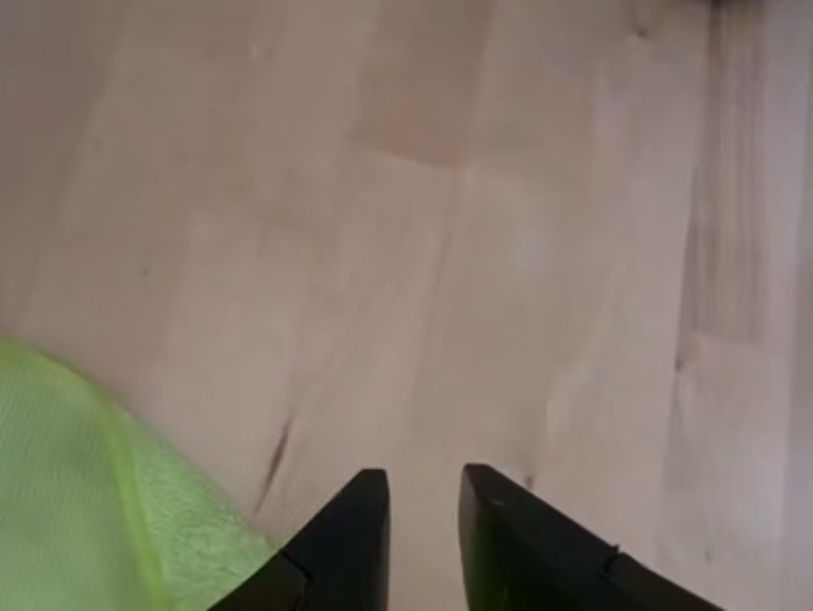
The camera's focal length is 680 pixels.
end effector lateral offset to the green cloth located at <88, 539>: Left by 9.4 cm.
jaw tips to the green cloth located at <88, 539> forward along the gripper's axis: 8.8 cm.
